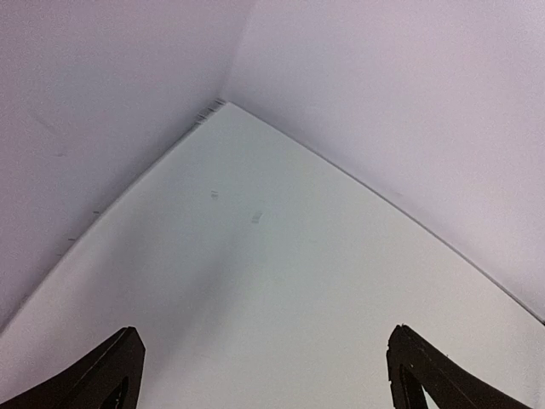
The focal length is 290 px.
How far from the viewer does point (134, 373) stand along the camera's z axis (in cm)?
8.4

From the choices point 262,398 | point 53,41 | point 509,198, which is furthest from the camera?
point 509,198

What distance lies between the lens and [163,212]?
1.101ft

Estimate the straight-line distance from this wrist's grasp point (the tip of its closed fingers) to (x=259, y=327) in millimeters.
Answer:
225

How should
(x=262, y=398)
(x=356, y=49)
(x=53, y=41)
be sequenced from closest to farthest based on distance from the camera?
(x=53, y=41) < (x=262, y=398) < (x=356, y=49)

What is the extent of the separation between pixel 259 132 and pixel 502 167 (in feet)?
1.46

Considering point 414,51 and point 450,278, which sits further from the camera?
point 450,278

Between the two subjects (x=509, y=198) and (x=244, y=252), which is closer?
(x=244, y=252)

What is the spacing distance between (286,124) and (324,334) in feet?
1.19

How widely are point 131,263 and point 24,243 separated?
11.9cm

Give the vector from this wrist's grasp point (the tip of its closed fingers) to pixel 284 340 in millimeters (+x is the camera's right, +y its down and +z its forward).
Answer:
(23, 106, 209)

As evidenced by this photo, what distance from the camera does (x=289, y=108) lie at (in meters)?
0.50

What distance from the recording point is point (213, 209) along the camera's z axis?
1.201 ft

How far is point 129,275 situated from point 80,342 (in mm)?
91

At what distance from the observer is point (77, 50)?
175 millimetres

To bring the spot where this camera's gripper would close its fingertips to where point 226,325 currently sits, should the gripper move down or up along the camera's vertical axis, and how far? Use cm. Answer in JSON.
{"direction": "down", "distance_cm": 8.1}

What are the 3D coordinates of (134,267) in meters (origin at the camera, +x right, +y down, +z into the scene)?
(-0.139, 0.073, 0.287)

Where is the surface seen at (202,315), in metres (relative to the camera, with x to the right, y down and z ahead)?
(-0.066, 0.123, 0.286)

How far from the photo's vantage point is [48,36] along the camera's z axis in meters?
0.14

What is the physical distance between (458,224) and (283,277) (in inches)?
16.48

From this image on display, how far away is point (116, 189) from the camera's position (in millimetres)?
331

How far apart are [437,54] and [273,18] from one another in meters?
0.25

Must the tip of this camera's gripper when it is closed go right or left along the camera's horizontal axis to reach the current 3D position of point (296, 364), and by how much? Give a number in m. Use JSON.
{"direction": "right", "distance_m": 0.037}

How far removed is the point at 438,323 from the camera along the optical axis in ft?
1.29

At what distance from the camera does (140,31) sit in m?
0.23

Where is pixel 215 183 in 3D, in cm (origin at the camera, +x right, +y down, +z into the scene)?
(-6.5, -2.1, 38.9)

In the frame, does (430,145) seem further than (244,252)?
Yes
